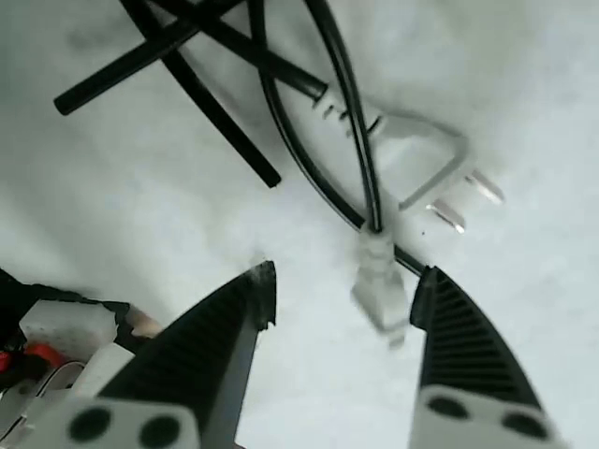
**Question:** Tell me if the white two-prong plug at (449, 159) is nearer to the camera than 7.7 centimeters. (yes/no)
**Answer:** No.

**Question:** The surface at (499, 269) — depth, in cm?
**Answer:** 13.8

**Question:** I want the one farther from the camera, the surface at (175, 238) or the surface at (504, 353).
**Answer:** surface at (175, 238)

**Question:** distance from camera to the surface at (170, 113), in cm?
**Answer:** 13.4

